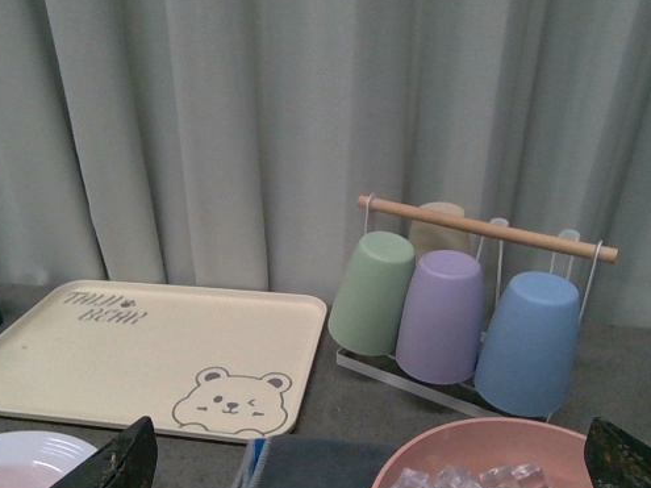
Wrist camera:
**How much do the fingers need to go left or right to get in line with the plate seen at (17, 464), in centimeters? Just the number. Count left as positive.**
26.4

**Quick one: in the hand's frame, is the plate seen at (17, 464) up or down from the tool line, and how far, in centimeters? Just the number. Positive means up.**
-26.3

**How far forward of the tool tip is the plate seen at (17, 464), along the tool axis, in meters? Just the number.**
0.241

